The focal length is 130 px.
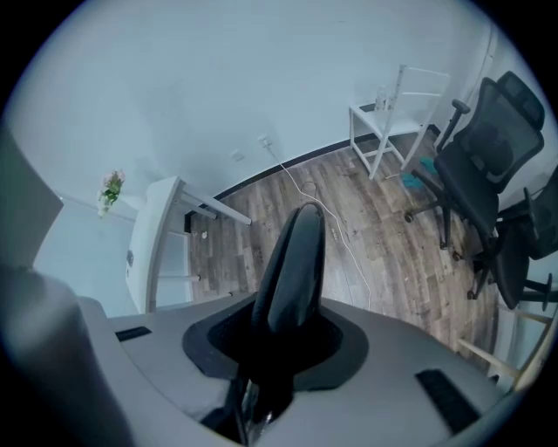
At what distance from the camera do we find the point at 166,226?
54.9 centimetres

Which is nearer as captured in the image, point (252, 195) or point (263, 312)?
point (263, 312)

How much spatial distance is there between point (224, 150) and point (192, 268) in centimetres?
137.9

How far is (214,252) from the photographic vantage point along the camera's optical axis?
52.45 inches

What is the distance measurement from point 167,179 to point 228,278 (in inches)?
38.88

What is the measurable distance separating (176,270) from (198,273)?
28.3 centimetres

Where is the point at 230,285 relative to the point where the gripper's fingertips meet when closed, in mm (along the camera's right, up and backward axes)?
(-469, -512, -1065)

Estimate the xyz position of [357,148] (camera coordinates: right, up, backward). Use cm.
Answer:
(69.1, 70.4, -97.6)

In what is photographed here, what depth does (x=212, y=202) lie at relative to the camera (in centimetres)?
82.0

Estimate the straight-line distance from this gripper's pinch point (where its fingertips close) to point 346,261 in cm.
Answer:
95.1

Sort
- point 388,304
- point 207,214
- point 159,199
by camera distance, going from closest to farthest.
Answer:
point 159,199
point 388,304
point 207,214

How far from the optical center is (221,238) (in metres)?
1.344

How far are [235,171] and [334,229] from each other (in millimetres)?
1028

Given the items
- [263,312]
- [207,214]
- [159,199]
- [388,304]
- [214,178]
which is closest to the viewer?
[263,312]

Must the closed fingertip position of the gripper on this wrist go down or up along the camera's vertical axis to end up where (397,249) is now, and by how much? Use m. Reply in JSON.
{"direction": "down", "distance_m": 0.107}

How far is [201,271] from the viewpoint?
1341mm

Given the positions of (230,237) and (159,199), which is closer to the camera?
(159,199)

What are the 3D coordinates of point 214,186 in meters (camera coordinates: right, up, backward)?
(-0.689, 0.437, -1.282)

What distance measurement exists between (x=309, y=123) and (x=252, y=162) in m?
0.594

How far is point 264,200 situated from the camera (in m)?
1.264

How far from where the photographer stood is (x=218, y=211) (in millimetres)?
1456

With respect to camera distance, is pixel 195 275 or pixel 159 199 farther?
pixel 195 275

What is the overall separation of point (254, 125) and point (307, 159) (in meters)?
0.609

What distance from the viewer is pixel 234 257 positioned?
122.8cm

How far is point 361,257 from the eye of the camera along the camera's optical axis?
33.89 inches

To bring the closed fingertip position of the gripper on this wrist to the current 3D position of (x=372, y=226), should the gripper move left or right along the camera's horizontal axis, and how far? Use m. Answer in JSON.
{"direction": "right", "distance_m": 0.711}

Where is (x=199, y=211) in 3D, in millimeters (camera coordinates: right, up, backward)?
(-841, 165, -1245)
